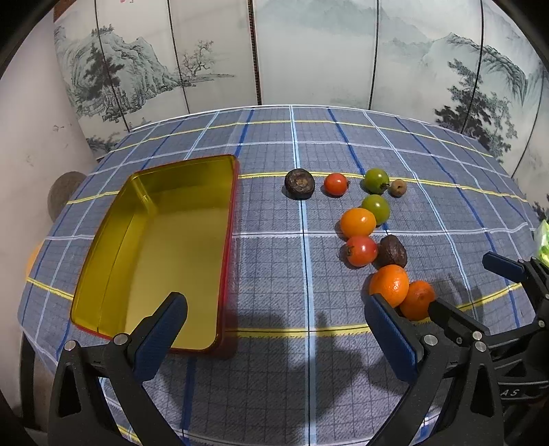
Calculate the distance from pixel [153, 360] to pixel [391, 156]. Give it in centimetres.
43.1 cm.
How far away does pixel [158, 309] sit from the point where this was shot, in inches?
3.2 in.
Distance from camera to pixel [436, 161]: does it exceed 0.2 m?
Yep.
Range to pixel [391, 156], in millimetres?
338 mm.
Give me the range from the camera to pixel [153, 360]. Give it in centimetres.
6.4 cm.
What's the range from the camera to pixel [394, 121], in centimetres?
46.2 cm.
